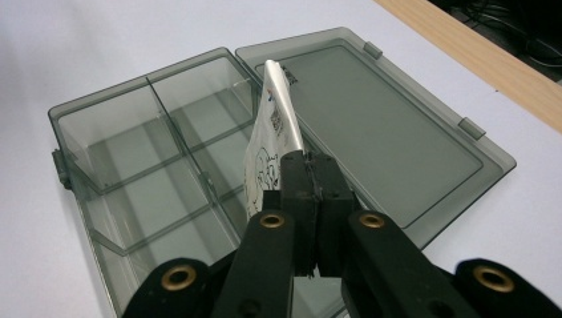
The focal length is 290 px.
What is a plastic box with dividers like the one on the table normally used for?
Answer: It is normally used for storing and sorting small items.
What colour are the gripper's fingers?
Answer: The gripper's fingers are black.
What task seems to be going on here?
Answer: The gripper seems to be putting a packet into the open box or taking it out.
Camera distance of the small white packet near (273,132)? Use a full sentence.
Answer: Measured from the camera, the small white packet near (273,132) is 12.3 cm away.
